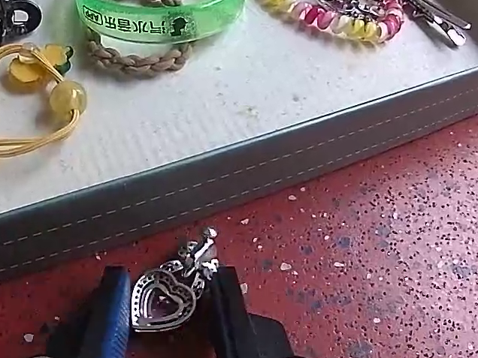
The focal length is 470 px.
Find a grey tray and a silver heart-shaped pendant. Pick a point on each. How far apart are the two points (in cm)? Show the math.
Grey tray: at (46, 242), depth ≈ 11.9 cm
Silver heart-shaped pendant: at (167, 296), depth ≈ 12.6 cm
Difference across the image ≈ 3.6 cm
Depth difference = 12.6 − 11.9 = 0.7 cm
Distance = √(difference across the image² + depth difference²) = √(3.6² + 0.7²) = 3.7 cm
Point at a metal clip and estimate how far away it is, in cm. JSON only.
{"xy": [430, 13], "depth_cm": 19.6}
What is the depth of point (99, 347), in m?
0.087
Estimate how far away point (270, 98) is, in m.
0.169
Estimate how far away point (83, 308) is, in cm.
12.7
